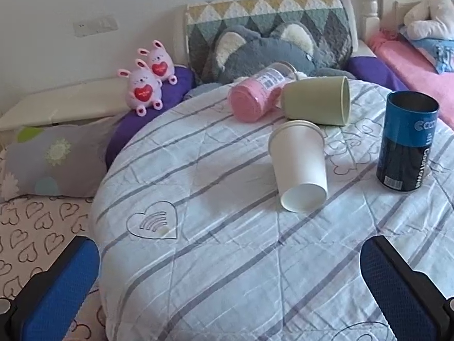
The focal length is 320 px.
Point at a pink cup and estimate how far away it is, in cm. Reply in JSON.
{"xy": [255, 98], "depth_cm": 50.6}
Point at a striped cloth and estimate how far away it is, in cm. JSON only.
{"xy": [235, 262], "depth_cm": 30.8}
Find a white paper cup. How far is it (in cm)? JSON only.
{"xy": [299, 167], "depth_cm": 34.6}
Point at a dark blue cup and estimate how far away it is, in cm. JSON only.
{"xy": [407, 142], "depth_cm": 31.3}
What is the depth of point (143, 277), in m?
0.306
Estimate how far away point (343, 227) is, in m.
0.323
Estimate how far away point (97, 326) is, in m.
0.688
